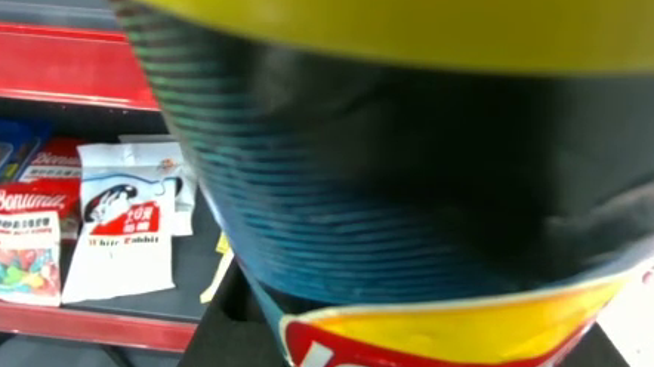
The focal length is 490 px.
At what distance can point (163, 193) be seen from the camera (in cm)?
65.8

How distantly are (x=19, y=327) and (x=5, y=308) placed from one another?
38mm

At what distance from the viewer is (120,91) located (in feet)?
0.881

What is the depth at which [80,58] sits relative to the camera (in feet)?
0.870

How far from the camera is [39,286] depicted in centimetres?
61.9

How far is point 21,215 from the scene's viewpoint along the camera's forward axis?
64.6 cm

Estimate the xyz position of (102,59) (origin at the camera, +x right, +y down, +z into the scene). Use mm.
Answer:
(-120, -66, 264)

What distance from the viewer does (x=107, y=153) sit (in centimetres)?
68.8

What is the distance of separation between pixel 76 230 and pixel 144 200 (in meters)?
0.098

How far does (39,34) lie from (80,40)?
0.076 ft

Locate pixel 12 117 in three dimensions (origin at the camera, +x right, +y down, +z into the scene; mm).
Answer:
(-495, -103, 777)

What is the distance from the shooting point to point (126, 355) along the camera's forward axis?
38.07 inches

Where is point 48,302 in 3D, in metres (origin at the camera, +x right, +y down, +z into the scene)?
(-0.350, 0.150, 0.613)

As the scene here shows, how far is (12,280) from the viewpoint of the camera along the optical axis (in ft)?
2.042

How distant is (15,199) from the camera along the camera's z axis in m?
0.663
